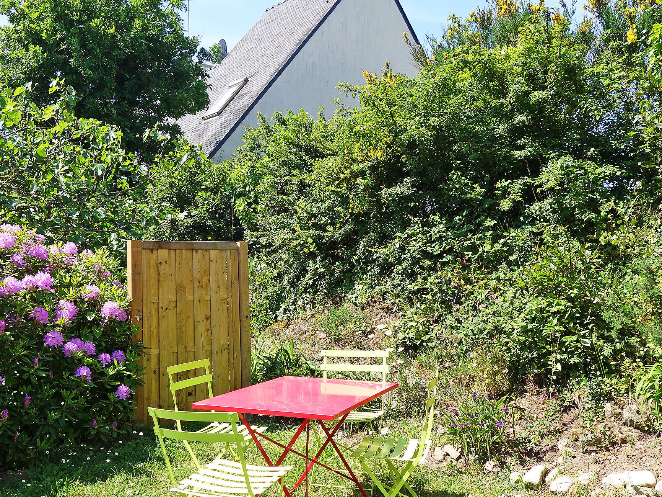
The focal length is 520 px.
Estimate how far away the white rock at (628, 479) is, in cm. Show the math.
Edges: (602, 479), (655, 479)
Actual size ≈ 38.5 cm
Apparent size = 655 - 602 = 53 px
Depth = focal length × actual size / apparent size = 520 × 38.5 / 53 = 377.7 cm
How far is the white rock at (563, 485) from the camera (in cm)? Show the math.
Edges: (549, 483), (574, 483)
Actual size ≈ 19.0 cm
Apparent size = 574 - 549 = 25 px
Depth = focal length × actual size / apparent size = 520 × 19.0 / 25 = 395.2 cm
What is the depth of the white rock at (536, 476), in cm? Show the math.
Edges: (543, 464), (533, 488)
Actual size ≈ 19.8 cm
Apparent size = √((543 - 533)² + (488 - 464)²) = 26 px
Depth = focal length × actual size / apparent size = 520 × 19.8 / 26 = 396.0 cm
